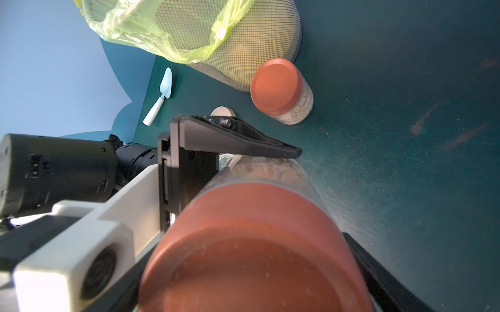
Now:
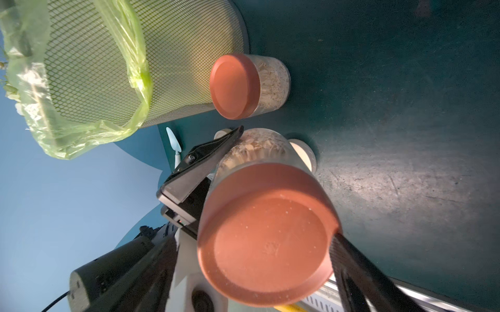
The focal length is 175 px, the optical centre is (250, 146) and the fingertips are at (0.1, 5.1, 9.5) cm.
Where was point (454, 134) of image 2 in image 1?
[389, 214]
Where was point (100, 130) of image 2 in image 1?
[159, 40]
